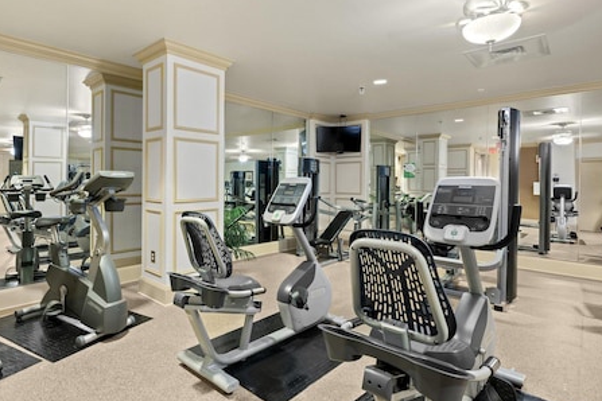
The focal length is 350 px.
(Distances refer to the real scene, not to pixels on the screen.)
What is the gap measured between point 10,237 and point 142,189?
1.50m

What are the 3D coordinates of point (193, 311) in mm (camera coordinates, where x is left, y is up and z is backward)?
(732, -737, -2273)

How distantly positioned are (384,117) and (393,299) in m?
6.32

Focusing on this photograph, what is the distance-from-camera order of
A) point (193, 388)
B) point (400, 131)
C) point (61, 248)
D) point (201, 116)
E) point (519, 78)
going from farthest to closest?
point (400, 131) > point (519, 78) > point (201, 116) > point (61, 248) > point (193, 388)

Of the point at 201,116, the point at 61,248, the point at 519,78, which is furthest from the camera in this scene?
the point at 519,78

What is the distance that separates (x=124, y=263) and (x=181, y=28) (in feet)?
9.73

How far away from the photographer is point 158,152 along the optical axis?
360 cm

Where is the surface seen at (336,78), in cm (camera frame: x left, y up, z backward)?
(-46, 173, -493)

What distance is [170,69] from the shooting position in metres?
3.42

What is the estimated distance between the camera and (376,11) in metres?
2.94

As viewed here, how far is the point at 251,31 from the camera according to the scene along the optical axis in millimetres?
3217

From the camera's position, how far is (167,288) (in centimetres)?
355

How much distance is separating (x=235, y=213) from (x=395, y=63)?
10.7ft

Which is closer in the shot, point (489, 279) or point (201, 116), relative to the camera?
point (201, 116)

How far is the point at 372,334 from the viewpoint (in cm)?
178

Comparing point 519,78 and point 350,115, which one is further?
point 350,115

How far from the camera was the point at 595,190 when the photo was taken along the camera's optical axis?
649 centimetres

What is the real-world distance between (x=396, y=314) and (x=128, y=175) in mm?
2427

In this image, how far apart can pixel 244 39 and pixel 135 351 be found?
119 inches

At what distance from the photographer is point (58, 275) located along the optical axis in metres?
3.04

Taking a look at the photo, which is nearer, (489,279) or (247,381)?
(247,381)

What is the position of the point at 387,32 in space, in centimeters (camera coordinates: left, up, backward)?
(-80, 161, -340)

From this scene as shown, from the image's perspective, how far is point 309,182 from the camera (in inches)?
118
